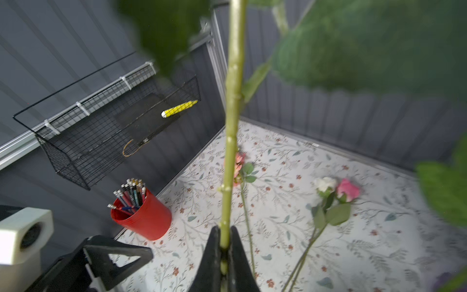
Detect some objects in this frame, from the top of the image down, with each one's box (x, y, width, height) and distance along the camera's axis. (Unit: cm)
- yellow marker: [161, 100, 37, 18]; 43.8 cm
- white rose: [314, 177, 24, 15]; 47.2 cm
- pink rose: [336, 178, 24, 24]; 43.9 cm
- red pencil cup: [111, 190, 61, 50]; 48.3 cm

